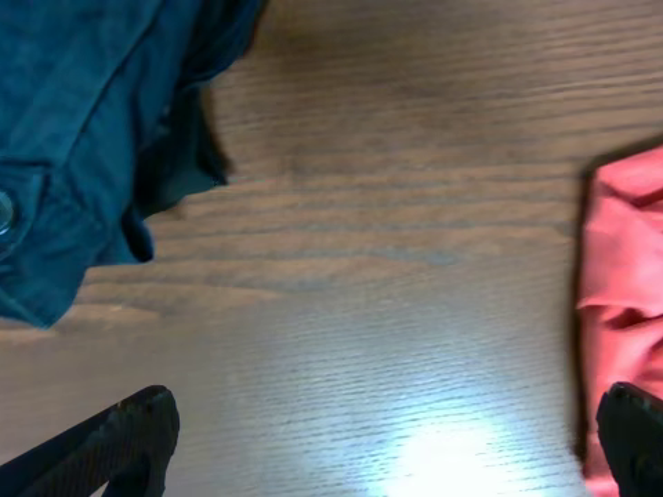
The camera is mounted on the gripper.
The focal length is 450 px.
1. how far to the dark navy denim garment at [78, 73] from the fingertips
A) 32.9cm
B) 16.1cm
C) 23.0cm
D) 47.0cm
B
